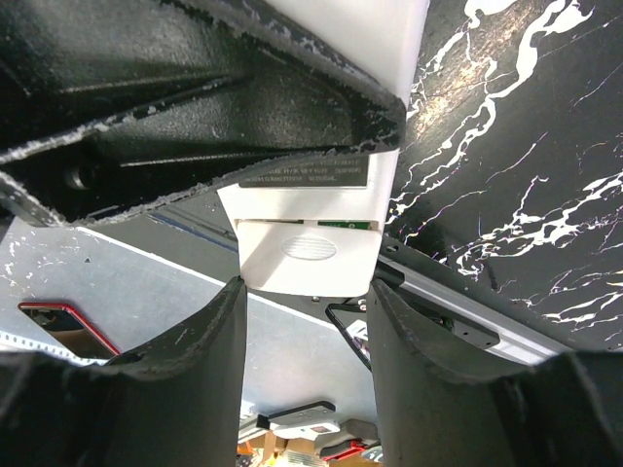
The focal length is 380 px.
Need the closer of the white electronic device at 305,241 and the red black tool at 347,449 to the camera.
white electronic device

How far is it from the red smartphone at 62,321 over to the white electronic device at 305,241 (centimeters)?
54.5

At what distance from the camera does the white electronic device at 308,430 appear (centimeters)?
77.3

